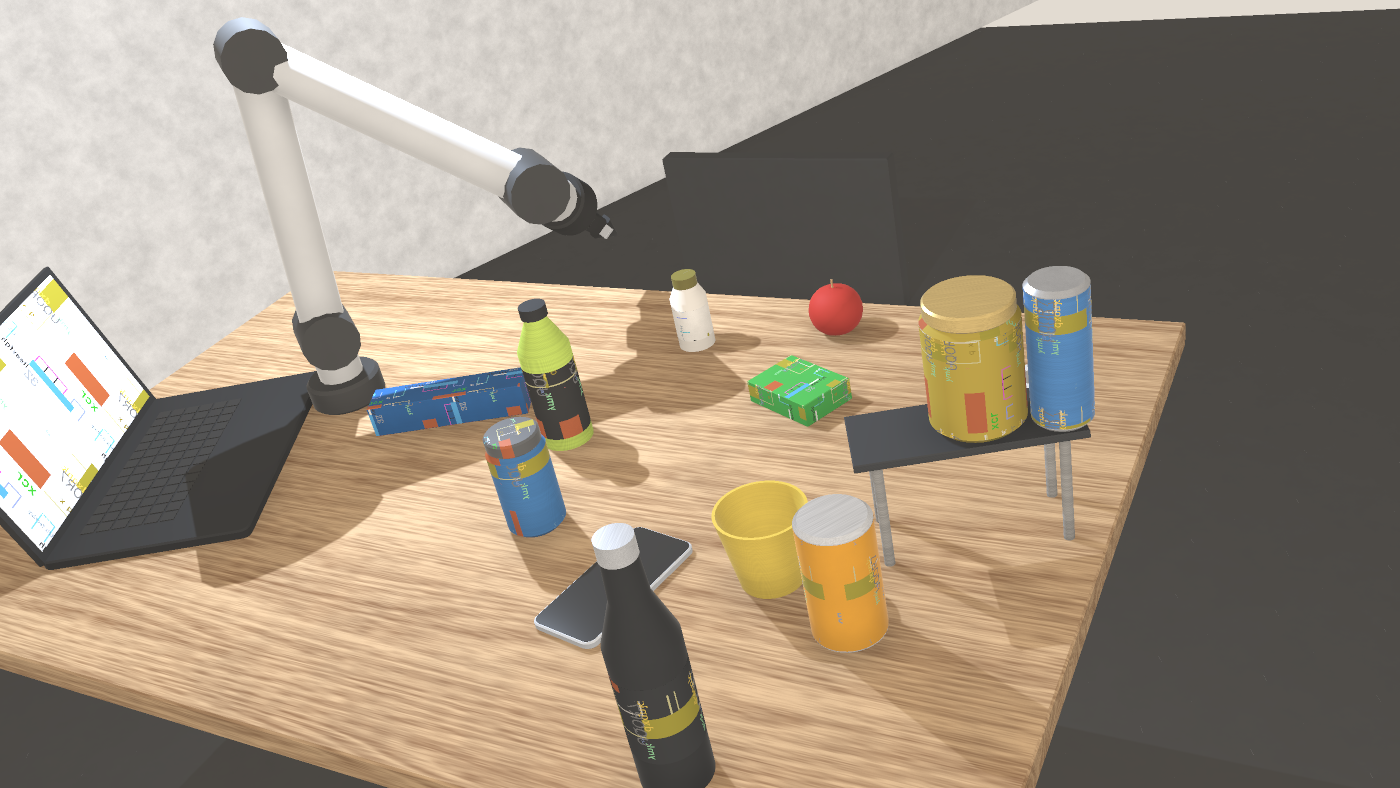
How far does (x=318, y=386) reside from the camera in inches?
63.06

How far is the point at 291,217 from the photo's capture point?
149.0cm

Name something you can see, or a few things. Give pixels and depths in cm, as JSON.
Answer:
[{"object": "laptop", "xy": [125, 443], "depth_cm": 161.8}, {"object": "can", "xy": [1059, 347], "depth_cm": 104.0}]

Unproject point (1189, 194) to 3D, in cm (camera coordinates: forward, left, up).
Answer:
(378.2, -144.0, 58.7)

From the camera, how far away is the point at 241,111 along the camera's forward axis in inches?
56.71

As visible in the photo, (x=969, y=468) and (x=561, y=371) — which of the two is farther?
(x=561, y=371)

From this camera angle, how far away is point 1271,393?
9.392 ft

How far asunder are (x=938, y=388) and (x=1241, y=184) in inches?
121.77

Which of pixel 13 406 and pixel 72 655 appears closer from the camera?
pixel 72 655

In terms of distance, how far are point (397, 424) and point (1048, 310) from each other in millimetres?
819

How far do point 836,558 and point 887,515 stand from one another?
129 mm

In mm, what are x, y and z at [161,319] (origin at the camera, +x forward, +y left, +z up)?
(3706, 1553, 215)

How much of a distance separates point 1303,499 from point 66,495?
219.8cm

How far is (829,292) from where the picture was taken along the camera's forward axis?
4.956 feet

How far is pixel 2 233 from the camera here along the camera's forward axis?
337.9 cm

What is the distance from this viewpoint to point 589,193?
1.56 metres

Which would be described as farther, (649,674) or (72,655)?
(72,655)

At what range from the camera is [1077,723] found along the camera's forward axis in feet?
7.10
